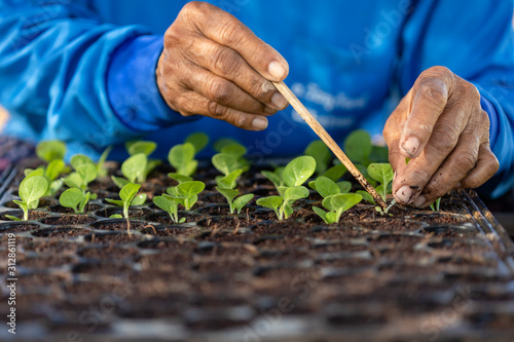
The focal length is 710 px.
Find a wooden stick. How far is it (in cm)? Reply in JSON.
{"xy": [328, 141], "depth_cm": 49.2}
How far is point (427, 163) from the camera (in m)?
0.483
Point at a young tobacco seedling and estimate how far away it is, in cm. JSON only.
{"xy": [291, 187], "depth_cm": 48.4}
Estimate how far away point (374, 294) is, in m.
0.376
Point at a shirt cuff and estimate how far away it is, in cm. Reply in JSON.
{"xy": [139, 86], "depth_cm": 57.3}
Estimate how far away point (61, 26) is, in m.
0.619
